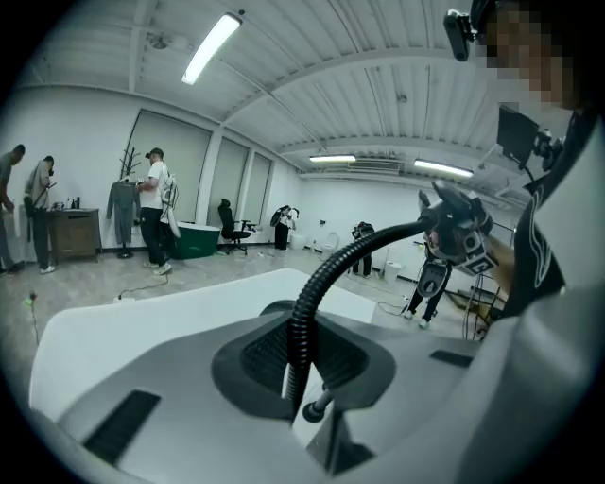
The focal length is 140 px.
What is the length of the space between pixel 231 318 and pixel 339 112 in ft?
8.96

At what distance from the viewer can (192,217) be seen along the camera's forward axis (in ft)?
7.79

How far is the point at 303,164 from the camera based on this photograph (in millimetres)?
3978

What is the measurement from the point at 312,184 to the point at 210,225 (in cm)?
309.1

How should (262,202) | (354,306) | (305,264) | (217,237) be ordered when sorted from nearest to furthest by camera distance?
(354,306) → (217,237) → (305,264) → (262,202)

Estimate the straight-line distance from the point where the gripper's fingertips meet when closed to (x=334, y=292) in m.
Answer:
0.81

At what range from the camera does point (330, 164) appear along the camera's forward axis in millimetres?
3545

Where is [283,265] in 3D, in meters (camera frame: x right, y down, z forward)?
(-0.315, 0.428, 2.647)

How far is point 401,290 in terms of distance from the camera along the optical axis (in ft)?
7.66

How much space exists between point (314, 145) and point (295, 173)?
5.176 feet

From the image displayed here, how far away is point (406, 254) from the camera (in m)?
2.97

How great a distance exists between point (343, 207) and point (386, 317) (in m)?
2.97

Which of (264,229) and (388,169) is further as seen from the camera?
(264,229)

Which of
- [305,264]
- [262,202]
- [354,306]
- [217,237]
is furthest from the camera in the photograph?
[262,202]

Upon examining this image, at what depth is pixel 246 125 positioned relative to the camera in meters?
2.30

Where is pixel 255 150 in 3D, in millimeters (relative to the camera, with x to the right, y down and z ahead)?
(-1049, -2187, 2979)

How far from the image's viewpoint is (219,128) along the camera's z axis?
7.086 ft

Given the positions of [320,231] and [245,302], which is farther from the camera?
[320,231]

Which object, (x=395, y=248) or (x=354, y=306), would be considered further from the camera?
(x=395, y=248)

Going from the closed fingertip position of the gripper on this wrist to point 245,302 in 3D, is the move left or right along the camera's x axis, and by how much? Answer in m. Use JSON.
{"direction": "left", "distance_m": 0.318}

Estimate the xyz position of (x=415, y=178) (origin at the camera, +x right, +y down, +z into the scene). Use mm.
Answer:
(2826, -1576, 2757)

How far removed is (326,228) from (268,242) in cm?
170.6

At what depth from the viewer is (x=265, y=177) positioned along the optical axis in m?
3.50

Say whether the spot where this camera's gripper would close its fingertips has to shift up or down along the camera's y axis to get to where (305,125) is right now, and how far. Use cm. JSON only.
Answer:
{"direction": "up", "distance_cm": 218.6}

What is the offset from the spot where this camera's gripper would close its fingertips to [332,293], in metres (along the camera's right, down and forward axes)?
(0.191, 0.262, 0.729)

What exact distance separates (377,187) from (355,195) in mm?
595

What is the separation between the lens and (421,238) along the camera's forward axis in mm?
2786
